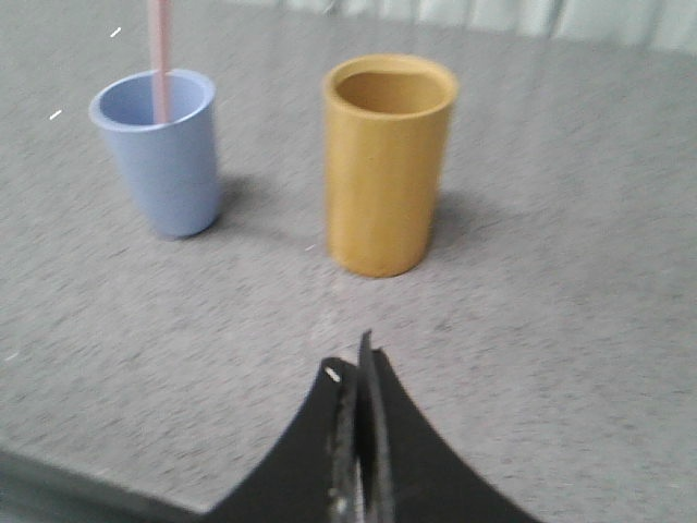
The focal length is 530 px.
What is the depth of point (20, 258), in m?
0.41
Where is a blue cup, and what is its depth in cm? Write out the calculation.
Pixel: (168, 163)
Edge pixels: (150, 72), (160, 234)
Apparent size = sqrt((160 - 150)^2 + (234 - 72)^2) = 162 px
Actual size: about 12.0 cm
Distance = focal length * actual size / apparent size = 530 * 12.0 / 162 = 39.3 cm
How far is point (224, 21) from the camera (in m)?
0.72
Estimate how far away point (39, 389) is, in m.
0.33
